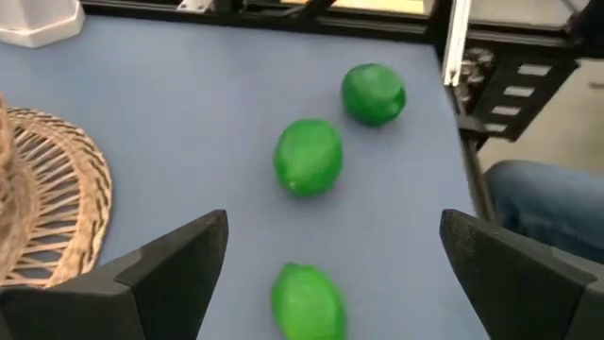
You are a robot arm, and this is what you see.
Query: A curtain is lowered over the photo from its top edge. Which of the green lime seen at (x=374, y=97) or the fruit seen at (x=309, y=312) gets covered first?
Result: the green lime
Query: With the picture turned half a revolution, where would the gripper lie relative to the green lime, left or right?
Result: right
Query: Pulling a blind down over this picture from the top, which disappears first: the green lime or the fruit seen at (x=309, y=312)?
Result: the green lime
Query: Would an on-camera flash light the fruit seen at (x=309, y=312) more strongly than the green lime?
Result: yes
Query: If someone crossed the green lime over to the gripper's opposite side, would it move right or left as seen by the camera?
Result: left
